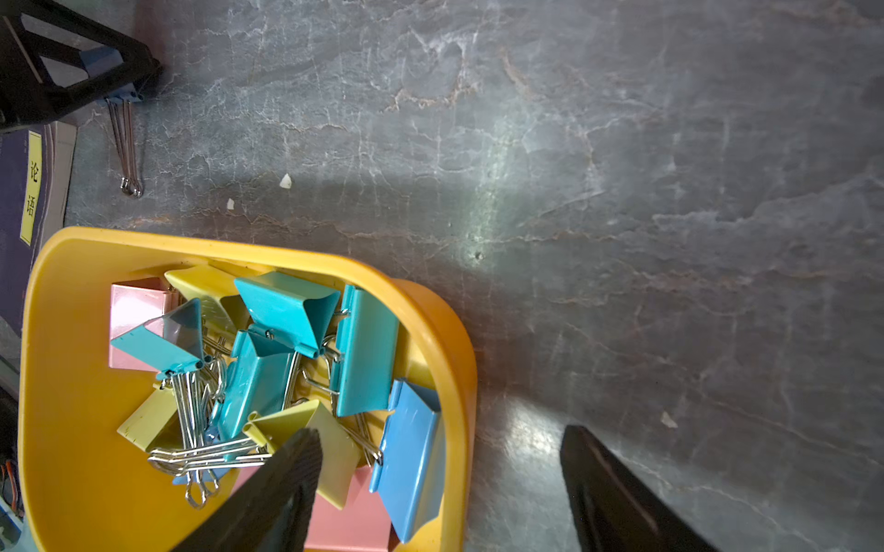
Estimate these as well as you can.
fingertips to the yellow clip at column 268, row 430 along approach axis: 27mm
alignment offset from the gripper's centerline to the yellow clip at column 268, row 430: Left by 72mm and down by 27mm
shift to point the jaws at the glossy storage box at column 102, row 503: Left by 185mm and down by 94mm
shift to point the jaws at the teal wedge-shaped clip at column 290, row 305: Left by 70mm and up by 10mm
